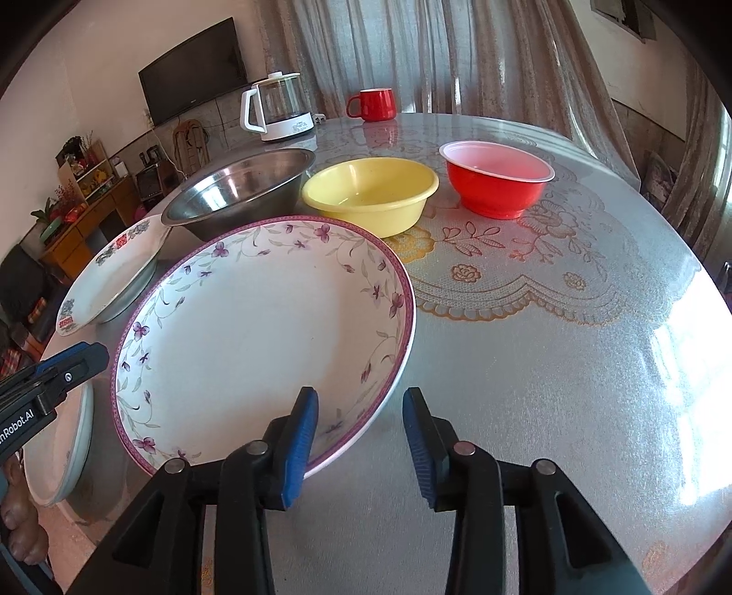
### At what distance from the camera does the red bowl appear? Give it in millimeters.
~182 mm

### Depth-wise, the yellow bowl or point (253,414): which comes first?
point (253,414)

